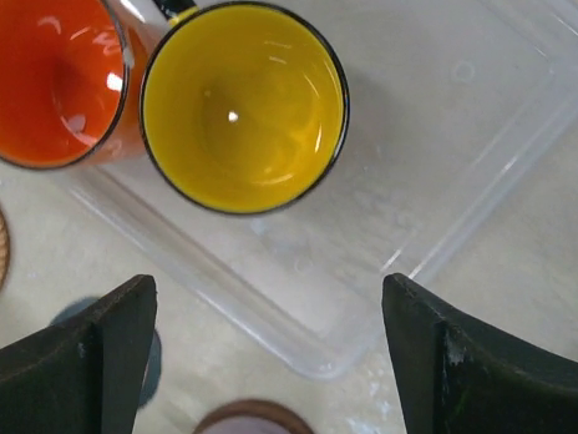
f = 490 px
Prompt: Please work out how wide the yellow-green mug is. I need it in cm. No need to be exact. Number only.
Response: 8

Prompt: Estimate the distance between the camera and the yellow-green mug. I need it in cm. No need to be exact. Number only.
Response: 28

